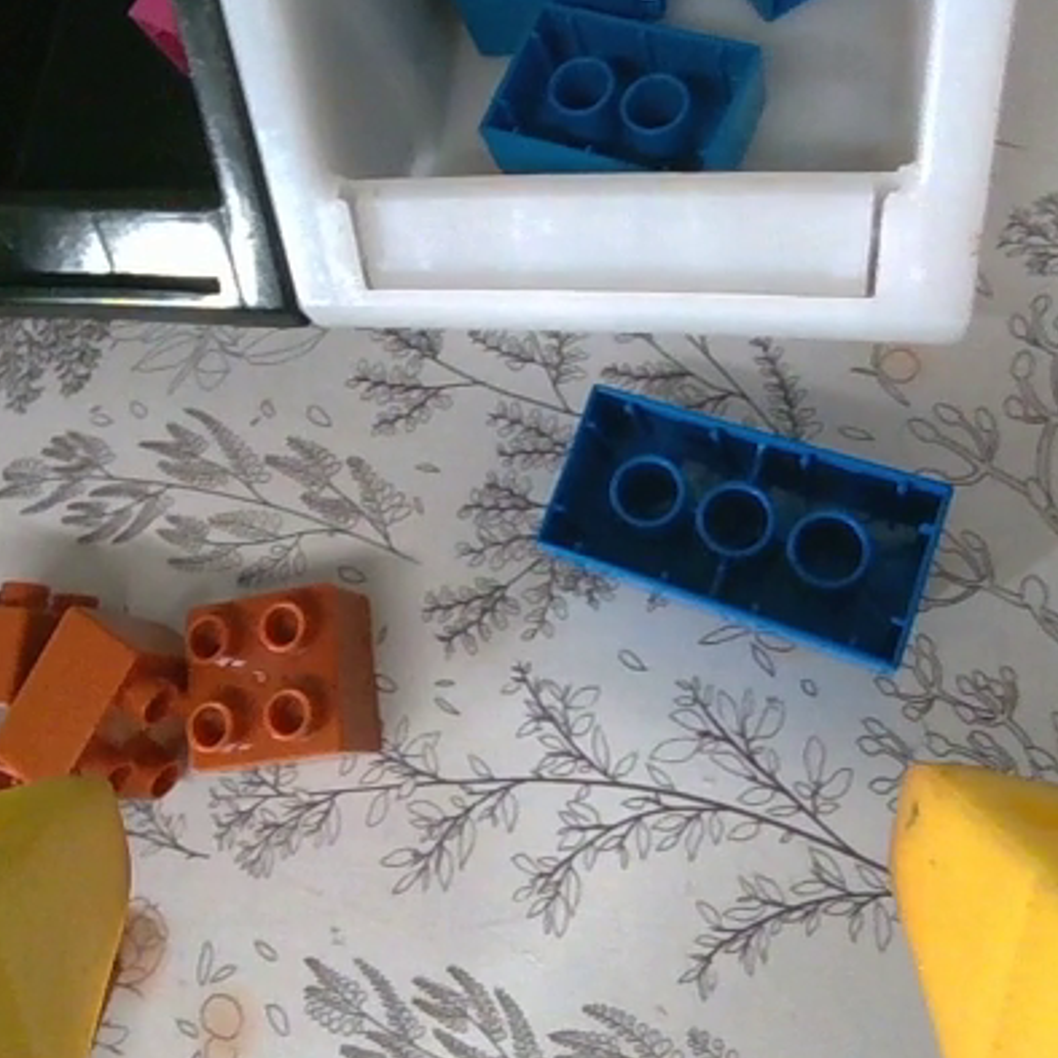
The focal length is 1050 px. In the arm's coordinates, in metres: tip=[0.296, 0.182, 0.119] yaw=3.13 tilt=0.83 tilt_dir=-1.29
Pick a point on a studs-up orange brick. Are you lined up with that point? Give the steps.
Studs-up orange brick: pixel (283, 661)
Going straight down, the gripper lands at: (681, 813)
Gap right in the picture ≈ -0.070 m
Gap up in the picture ≈ 0.028 m
Picture right, in the arm's axes = (cos(yaw), sin(yaw)) = (cos(3.13), sin(3.13)) = (-1.000, 0.012)
Picture up, in the arm's axes = (-sin(yaw), cos(yaw)) = (-0.012, -1.000)
Move = gap right × picture right + gap up × picture up = -0.070 × (-1.000, 0.012) + 0.028 × (-0.012, -1.000) = (0.070, -0.029) m
New position = tip + move = (0.296, 0.182) + (0.070, -0.029) = (0.366, 0.153) m
Length of the move = √(0.070² + (-0.029)²) = 0.076 m
Lined up (within 0.02 m)? 0.076 ≥ 0.02, so no
